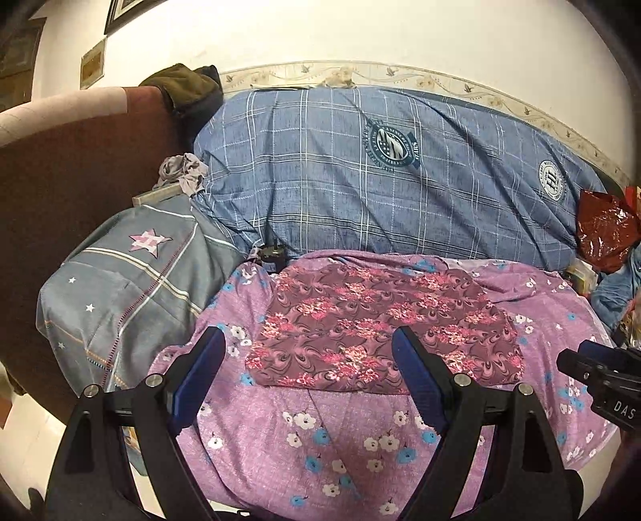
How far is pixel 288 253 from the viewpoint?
2.009ft

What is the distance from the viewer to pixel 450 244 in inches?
21.09

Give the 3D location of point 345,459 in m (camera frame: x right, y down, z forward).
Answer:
(0.043, 0.229, 0.216)

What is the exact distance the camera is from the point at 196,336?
0.364 metres

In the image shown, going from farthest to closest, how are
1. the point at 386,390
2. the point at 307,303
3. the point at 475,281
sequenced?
the point at 475,281 → the point at 307,303 → the point at 386,390

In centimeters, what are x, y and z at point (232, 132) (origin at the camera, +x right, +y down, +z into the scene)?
(-20.2, -34.6, 57.1)

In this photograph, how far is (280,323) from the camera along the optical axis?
1.288ft

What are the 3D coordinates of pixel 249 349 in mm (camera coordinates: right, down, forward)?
(-92, 138, 366)

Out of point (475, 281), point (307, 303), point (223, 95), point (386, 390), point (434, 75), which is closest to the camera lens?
point (386, 390)

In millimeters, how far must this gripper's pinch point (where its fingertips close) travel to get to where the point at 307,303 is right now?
292

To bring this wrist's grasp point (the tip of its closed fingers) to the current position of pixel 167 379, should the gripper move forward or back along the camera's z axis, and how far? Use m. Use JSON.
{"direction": "back", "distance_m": 0.063}

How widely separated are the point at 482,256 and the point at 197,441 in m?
0.700

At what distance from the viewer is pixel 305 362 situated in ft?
1.011

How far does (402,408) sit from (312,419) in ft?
0.385

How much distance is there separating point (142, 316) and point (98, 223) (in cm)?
34.5

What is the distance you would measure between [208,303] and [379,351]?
307mm

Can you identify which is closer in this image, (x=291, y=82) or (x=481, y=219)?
(x=481, y=219)

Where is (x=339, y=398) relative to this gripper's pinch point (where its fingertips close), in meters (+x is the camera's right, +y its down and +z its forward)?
(0.041, 0.143, 0.154)

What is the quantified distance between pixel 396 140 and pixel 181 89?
66.2cm

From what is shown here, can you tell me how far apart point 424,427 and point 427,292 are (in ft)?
0.912

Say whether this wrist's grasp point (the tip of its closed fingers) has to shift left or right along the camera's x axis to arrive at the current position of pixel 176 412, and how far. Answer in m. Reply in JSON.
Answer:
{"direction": "left", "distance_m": 0.040}

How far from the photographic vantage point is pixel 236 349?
36.0 centimetres

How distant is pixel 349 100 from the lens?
1.715ft

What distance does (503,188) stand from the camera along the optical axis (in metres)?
0.465

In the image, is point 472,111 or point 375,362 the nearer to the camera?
point 375,362

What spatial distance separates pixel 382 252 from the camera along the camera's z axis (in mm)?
574

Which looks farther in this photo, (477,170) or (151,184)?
(151,184)
